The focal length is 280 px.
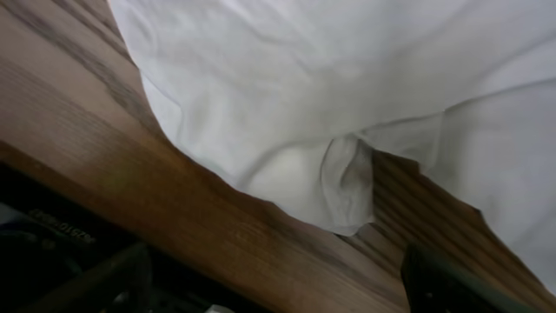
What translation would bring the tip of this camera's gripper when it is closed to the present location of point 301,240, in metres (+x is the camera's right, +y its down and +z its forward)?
(0.018, 0.027, 0.112)

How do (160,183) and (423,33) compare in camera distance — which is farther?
(160,183)

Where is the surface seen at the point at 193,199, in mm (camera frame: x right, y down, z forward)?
(-60, 30, 199)

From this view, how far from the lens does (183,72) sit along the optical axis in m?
0.153

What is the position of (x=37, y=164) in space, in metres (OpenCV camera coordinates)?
(-0.171, 0.005, 0.199)

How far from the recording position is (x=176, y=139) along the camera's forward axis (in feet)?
0.568

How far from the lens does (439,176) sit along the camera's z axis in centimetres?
16.7

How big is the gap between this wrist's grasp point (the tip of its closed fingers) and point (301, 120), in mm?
86

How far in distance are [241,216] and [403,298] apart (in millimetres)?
150

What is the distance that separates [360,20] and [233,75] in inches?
2.71

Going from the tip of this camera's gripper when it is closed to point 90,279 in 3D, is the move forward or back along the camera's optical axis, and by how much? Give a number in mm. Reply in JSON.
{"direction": "back", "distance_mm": 27}

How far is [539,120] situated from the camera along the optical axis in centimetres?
14.5

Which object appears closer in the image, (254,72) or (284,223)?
(254,72)

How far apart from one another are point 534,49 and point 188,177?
19.9cm

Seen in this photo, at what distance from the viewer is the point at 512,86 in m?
0.139

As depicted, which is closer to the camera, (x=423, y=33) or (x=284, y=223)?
(x=423, y=33)

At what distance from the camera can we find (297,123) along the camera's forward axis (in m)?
0.161

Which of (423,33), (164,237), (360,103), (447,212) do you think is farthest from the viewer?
(164,237)

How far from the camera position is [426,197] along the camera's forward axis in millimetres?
177

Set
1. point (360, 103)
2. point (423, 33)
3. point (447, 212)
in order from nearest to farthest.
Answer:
point (423, 33)
point (360, 103)
point (447, 212)

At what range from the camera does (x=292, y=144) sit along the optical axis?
168 millimetres

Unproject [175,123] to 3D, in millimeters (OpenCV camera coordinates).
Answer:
(-61, -20, 168)

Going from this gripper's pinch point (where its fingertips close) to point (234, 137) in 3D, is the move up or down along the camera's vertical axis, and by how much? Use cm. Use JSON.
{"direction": "up", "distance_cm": 4.5}

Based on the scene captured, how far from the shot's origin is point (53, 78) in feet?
0.536

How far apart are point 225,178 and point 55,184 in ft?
0.441

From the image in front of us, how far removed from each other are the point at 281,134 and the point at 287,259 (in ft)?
0.352

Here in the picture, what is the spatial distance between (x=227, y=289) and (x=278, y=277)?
0.050 meters
